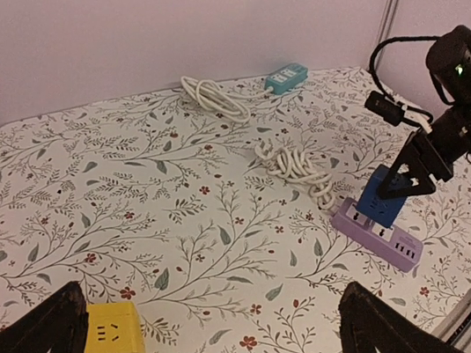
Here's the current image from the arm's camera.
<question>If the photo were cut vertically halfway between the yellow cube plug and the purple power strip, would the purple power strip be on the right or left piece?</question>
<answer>right</answer>
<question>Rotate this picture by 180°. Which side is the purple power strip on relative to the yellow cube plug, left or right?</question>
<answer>left</answer>
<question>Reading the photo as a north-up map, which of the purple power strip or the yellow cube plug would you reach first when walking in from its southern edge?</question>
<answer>the yellow cube plug</answer>
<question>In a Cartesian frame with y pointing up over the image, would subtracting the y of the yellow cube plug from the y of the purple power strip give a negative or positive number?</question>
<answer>positive</answer>
